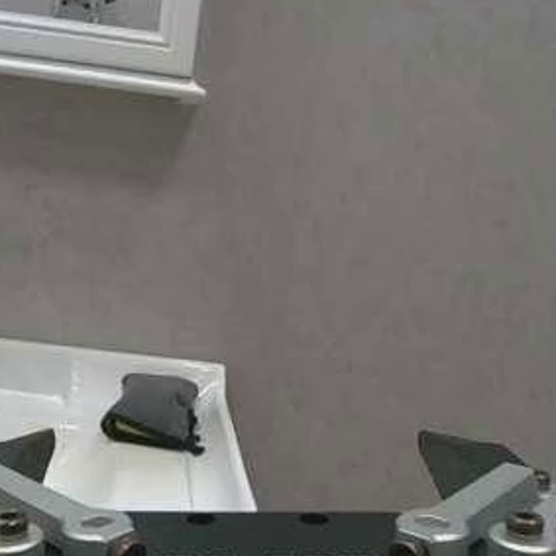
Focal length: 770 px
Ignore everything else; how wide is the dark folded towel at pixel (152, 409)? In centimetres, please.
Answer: 10.8
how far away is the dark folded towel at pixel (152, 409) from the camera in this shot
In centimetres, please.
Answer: 96.6
